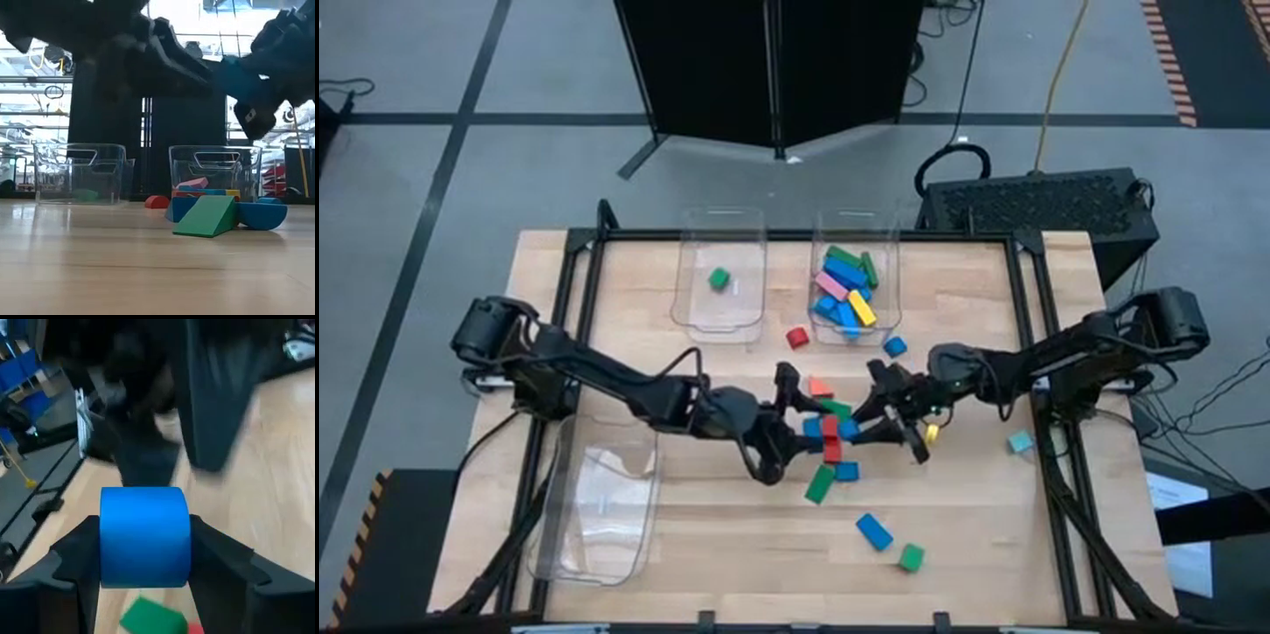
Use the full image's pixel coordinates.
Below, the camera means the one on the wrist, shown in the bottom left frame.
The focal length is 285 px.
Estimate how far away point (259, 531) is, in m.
0.264
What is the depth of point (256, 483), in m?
0.316
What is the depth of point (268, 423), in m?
0.403
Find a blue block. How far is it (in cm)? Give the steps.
Position in the image: (144, 533)
Edge pixels: (144, 487), (144, 587)
Span in pixels = 587 - 487 = 100 px
Physical span ~ 3.6 cm
Distance from the camera = focal length * physical span / span in pixels = 285 * 3.6 / 100 = 10.3 cm
